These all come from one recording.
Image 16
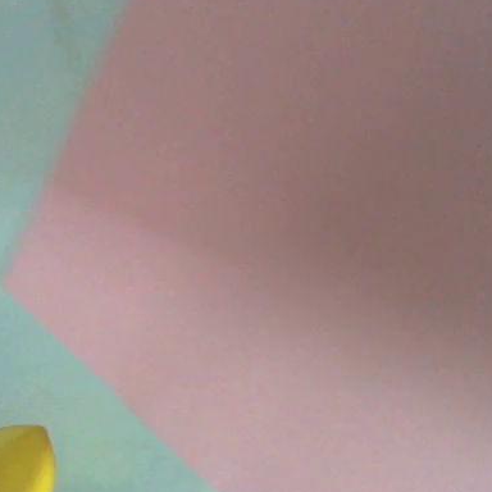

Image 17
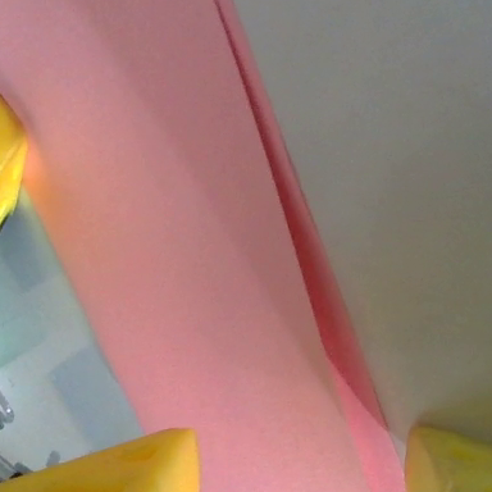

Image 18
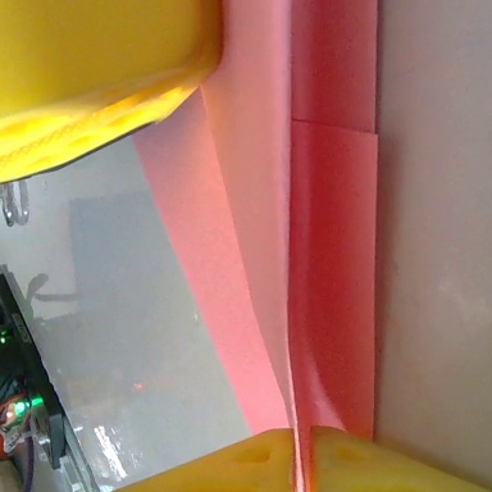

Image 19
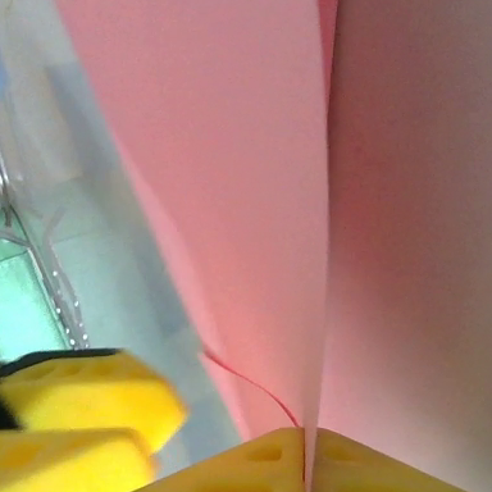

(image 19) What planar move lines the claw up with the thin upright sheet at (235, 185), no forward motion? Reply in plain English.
The lateral and vertical move bringing the gripper in line with the thin upright sheet at (235, 185) is 2cm left and 4cm up.
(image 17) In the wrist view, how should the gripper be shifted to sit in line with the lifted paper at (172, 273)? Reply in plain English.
In the wrist camera view, aligning the jaws with the lifted paper at (172, 273) takes a move of 3cm left and 2cm up.
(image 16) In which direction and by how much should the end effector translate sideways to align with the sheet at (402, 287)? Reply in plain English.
To be in line with the sheet at (402, 287), the fingertips should slide 2cm right.
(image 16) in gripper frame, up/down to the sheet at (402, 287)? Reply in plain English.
In the wrist camera image, the vertical offset of the sheet at (402, 287) from the gripper's pointing line is 2cm up.
